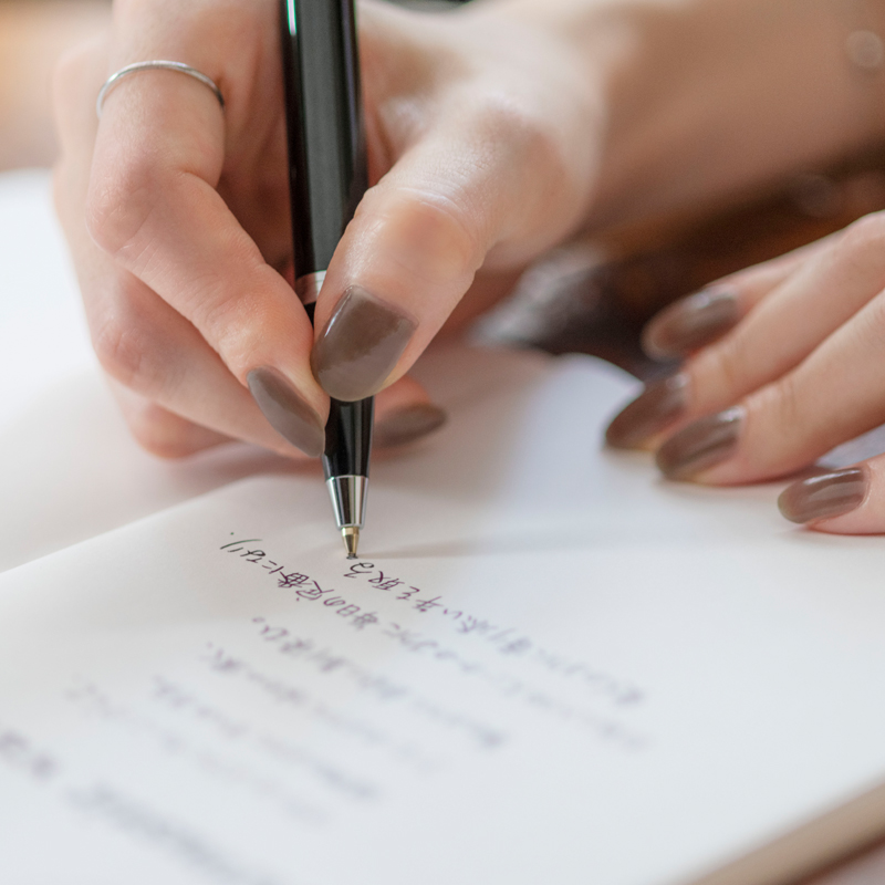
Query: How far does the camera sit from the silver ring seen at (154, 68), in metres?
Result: Roughly 0.219 metres
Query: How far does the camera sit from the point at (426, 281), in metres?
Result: Roughly 0.200 metres
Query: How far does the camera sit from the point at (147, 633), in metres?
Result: Roughly 0.183 metres
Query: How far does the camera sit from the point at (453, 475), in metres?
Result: Roughly 0.231 metres
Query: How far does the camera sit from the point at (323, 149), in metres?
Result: Roughly 0.220 metres
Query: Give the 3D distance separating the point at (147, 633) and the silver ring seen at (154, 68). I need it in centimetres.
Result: Roughly 9.5 centimetres
